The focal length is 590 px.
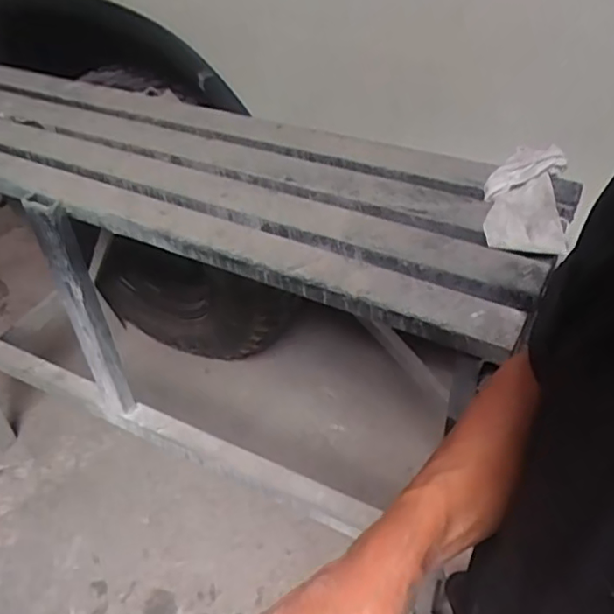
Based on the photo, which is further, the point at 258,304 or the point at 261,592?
the point at 258,304

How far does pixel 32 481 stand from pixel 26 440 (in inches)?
4.63

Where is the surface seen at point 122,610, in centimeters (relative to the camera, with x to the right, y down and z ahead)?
(-40.2, 65.8, 128.0)

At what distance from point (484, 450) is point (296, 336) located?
1.34 meters

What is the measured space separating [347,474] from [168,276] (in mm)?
699

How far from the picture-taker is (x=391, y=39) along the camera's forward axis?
0.87 metres

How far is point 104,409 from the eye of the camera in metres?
1.00

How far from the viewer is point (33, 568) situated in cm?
136.4

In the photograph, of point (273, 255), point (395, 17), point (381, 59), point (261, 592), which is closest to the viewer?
point (273, 255)

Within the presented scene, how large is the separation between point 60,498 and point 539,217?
53.10 inches

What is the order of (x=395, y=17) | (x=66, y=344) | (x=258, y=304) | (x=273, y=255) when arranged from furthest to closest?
(x=66, y=344), (x=258, y=304), (x=395, y=17), (x=273, y=255)

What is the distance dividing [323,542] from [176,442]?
56.1cm

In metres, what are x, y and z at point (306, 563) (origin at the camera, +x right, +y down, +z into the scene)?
(-0.001, 0.568, 1.302)

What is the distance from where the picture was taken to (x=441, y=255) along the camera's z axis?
61.1cm

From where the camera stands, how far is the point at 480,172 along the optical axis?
699 mm

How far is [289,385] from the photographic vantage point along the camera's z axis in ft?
5.36

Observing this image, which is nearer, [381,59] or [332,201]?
[332,201]

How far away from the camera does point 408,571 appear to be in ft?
1.08

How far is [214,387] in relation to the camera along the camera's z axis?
170.4cm

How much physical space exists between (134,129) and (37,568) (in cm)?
106.4

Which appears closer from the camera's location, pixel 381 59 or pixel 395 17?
pixel 395 17

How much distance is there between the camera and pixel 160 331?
1.73 meters

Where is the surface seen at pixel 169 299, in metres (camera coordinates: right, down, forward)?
(-0.387, -0.021, 1.653)
